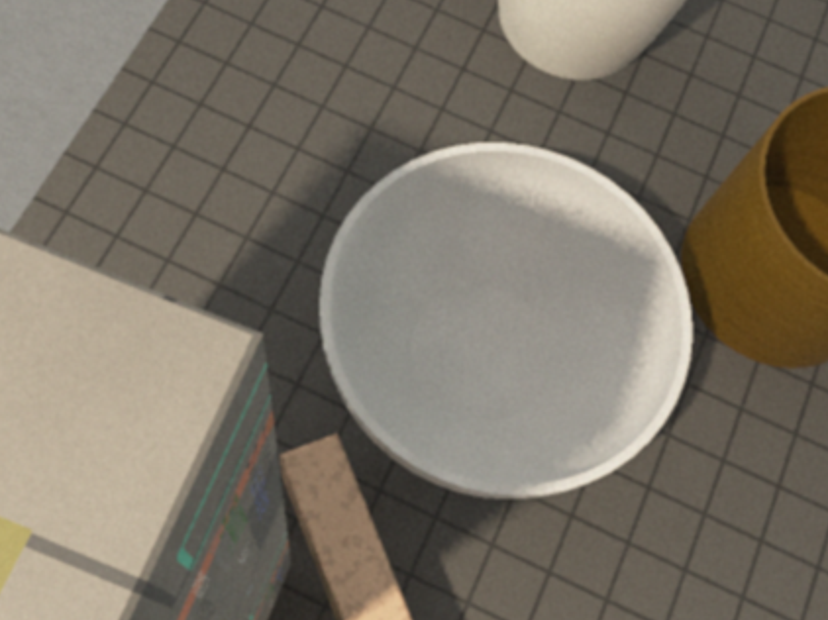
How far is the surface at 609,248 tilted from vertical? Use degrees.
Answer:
27
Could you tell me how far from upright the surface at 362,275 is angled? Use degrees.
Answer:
35
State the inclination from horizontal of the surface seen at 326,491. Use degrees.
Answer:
0
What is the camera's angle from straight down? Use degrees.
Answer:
22
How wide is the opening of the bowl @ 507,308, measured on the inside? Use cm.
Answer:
12.0
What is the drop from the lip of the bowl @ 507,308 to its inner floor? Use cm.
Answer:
4.7
